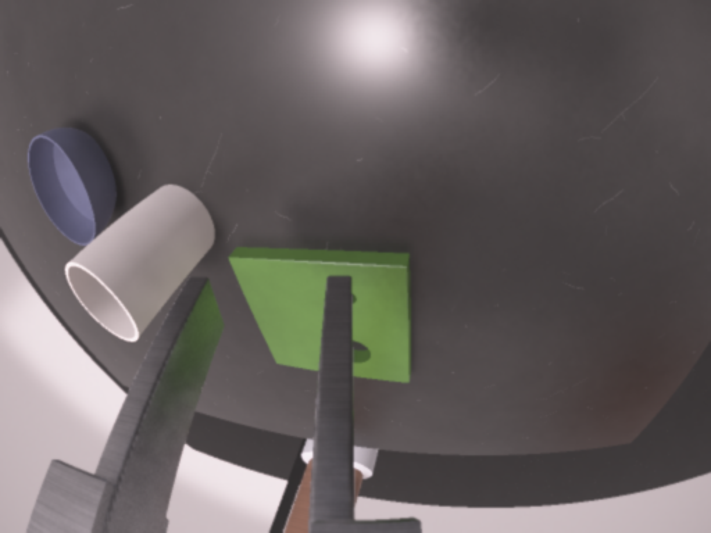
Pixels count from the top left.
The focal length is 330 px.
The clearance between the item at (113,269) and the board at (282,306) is 0.015 m.
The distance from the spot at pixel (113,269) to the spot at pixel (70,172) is 0.134 m.
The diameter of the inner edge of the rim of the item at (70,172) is 0.083 m.
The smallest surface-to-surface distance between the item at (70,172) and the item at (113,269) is 0.027 m.
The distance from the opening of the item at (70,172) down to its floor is 0.022 m.
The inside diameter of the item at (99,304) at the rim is 0.047 m.
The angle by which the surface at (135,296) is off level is 90°.
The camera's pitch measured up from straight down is 42°.
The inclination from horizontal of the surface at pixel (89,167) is 82°.
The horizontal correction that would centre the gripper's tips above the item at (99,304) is 0.092 m.
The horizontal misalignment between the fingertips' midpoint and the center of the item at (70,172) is 0.181 m.
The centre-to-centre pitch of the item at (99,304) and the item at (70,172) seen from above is 0.095 m.
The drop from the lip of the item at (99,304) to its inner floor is 0.072 m.
